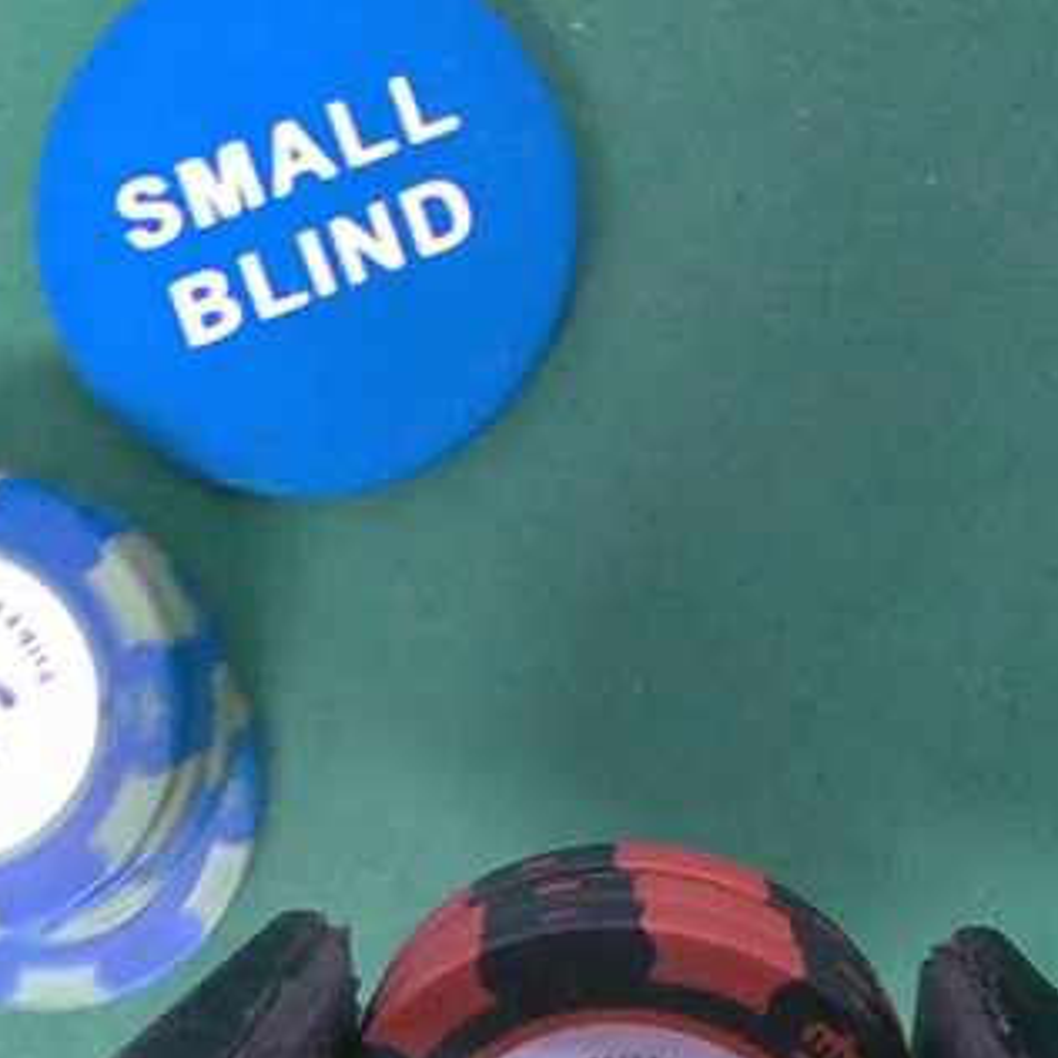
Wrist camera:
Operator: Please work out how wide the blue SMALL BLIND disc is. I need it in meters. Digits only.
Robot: 0.047
